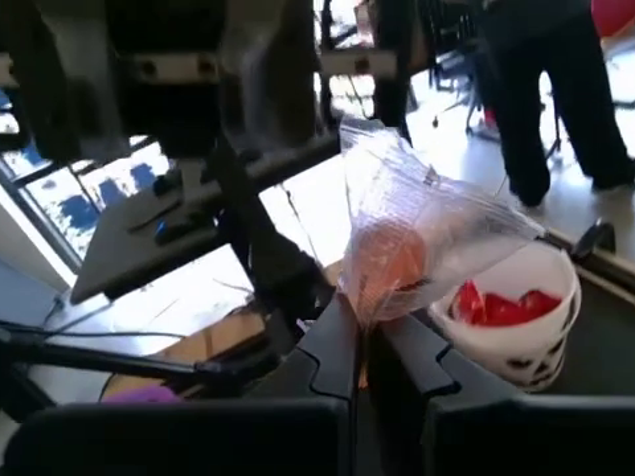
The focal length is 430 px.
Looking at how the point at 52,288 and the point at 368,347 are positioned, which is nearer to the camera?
the point at 368,347

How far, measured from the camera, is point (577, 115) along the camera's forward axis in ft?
6.296

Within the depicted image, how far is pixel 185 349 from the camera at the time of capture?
0.747m

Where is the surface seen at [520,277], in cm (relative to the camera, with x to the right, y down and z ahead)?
(23.6, 4.5, 49.4)

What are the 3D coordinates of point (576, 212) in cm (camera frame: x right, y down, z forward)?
(123.9, -12.3, 202.5)

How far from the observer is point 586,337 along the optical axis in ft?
1.604

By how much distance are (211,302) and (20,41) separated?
2518 millimetres

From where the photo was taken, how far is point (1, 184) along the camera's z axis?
300.3 centimetres

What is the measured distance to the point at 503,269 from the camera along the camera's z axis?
499 mm

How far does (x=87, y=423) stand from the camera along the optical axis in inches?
1.38

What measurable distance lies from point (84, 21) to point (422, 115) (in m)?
3.809

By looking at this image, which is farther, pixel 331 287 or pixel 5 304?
pixel 5 304

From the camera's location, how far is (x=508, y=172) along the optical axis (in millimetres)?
2174

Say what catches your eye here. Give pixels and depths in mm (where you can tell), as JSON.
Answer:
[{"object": "pinkish candy", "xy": [389, 258]}, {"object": "white basket", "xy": [541, 351], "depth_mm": 399}]

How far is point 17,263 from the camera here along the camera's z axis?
121.14 inches

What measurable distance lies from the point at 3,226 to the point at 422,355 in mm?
3644

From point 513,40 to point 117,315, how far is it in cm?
273.0

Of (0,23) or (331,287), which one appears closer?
(0,23)
